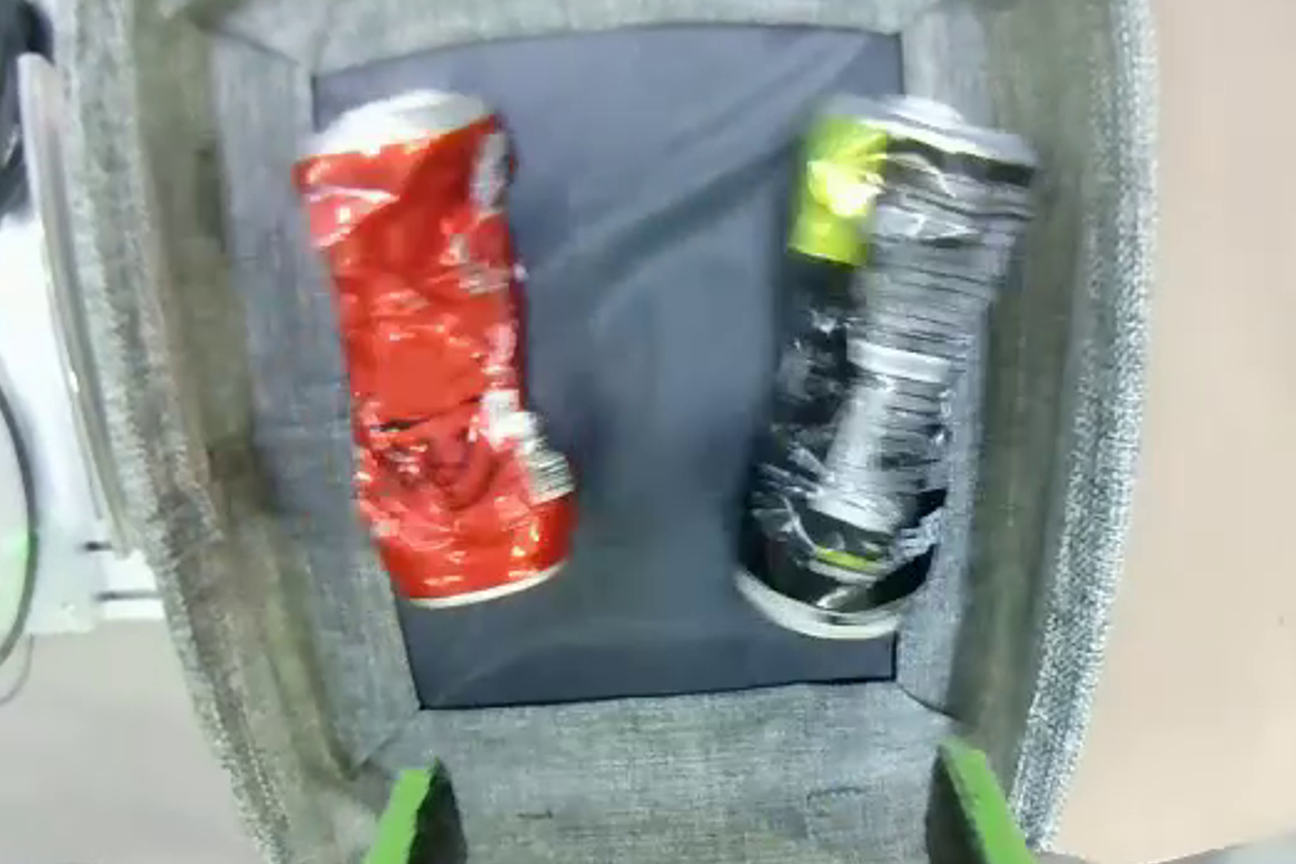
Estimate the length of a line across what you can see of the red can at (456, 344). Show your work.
Actual span ≈ 3.9 cm
Endpoints: (349, 365), (519, 332)
Apparent span = √((519 − 349)² + (365 − 332)²) = 173 px
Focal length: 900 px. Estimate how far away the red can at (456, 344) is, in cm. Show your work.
Distance from the camera = focal length × actual span ÷ apparent span = 900 × 3.9 ÷ 173 = 20.3 cm
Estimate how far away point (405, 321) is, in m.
0.18
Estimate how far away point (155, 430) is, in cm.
17.6
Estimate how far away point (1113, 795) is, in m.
0.34
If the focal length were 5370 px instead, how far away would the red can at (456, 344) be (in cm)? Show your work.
Distance from the camera = focal length × actual span ÷ apparent span = 5370 × 3.9 ÷ 173 = 121.1 cm
